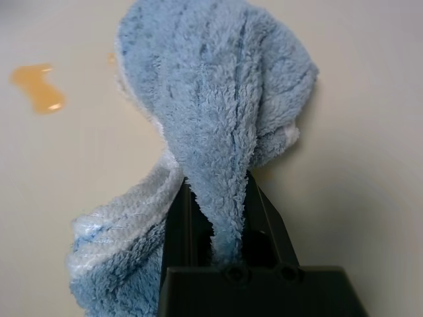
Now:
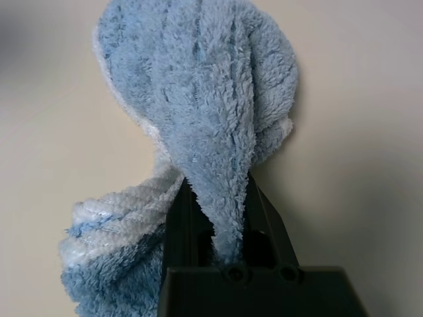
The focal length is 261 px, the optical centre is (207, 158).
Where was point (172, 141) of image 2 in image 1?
moved
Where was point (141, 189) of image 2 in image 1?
moved
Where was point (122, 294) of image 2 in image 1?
moved
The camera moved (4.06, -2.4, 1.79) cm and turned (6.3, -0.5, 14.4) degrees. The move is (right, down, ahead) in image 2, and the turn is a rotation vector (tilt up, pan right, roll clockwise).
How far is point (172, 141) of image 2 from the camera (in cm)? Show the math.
In image 1: it moved, so can't triangulate
Estimated depth: about 10.5 cm
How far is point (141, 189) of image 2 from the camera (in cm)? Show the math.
In image 1: it moved, so can't triangulate
Estimated depth: about 10.5 cm
